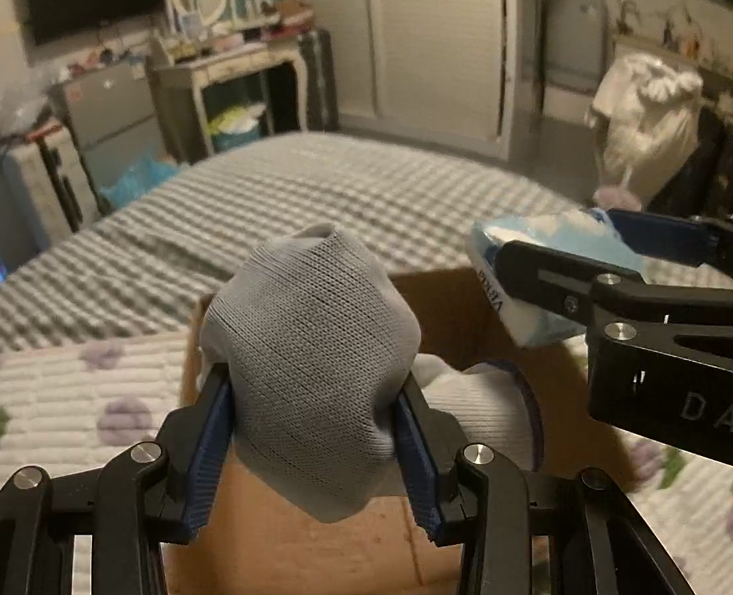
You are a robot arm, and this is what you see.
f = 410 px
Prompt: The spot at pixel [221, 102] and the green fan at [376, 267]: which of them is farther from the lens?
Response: Can't see any green fan.

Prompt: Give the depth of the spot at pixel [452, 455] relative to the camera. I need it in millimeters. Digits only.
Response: 79

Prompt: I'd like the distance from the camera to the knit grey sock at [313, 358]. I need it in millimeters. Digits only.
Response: 101

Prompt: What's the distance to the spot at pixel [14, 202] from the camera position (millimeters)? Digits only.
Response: 1340

